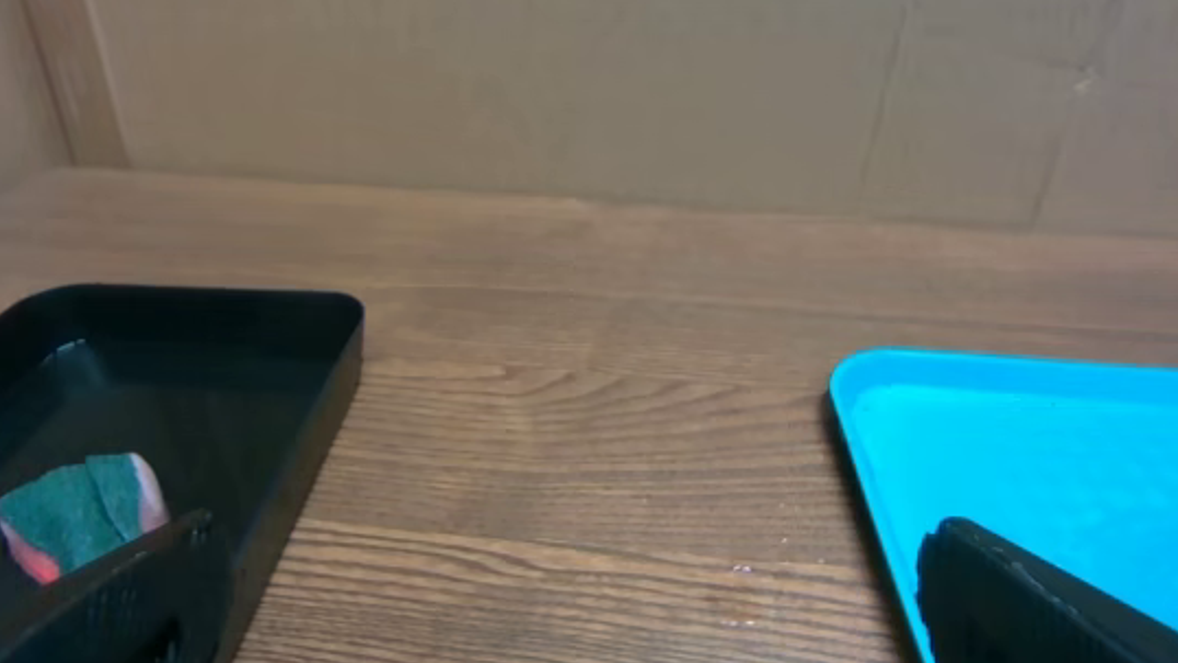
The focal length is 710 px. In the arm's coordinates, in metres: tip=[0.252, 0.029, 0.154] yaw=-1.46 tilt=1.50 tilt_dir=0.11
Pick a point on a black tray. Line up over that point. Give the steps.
Black tray: pixel (198, 377)
Spot straight below the gripper: below the picture
Offset right in the picture: about -0.199 m
Offset up in the picture: about 0.245 m
Picture right, in the arm's axes = (cos(yaw), sin(yaw)) = (cos(-1.46), sin(-1.46)) = (0.111, -0.994)
Picture up, in the arm's axes = (-sin(yaw), cos(yaw)) = (0.994, 0.111)
Move = offset right * picture right + offset up * picture up = -0.199 * (0.111, -0.994) + 0.245 * (0.994, 0.111) = (0.221, 0.225) m
Goal = tip + move = (0.252, 0.029) + (0.221, 0.225) = (0.473, 0.254) m
Length of the move = sqrt(0.221^2 + 0.225^2) = 0.315 m
Lined up before the move (within 0.02 m)? 0.315 >= 0.02, so no
